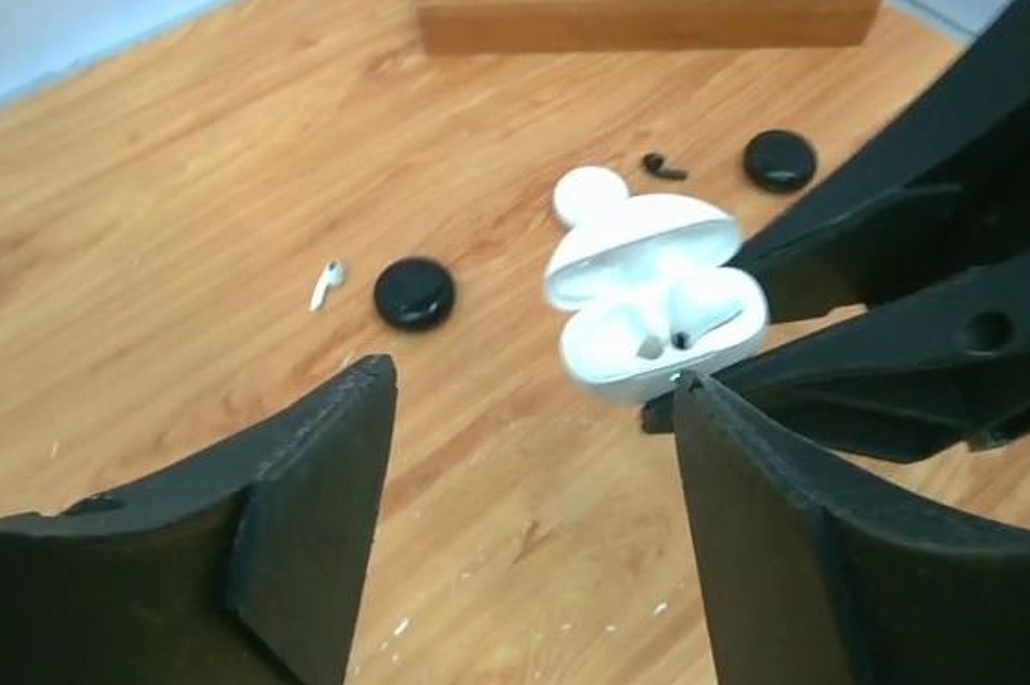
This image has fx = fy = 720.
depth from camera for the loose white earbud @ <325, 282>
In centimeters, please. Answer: Estimated at 44.1 cm.
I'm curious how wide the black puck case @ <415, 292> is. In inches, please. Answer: Close to 1.9 in.
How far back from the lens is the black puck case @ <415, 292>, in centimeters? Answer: The black puck case @ <415, 292> sits about 42.1 cm away.
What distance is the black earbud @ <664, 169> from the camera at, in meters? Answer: The camera is 0.490 m from the black earbud @ <664, 169>.
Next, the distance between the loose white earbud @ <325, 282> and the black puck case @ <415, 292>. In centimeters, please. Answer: It comes to 6.2 cm.
